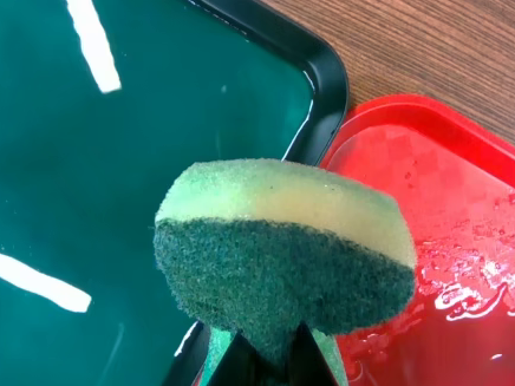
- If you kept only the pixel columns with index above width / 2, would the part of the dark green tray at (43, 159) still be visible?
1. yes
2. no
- 2.
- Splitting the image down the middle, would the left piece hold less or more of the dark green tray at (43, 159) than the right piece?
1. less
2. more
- 2.
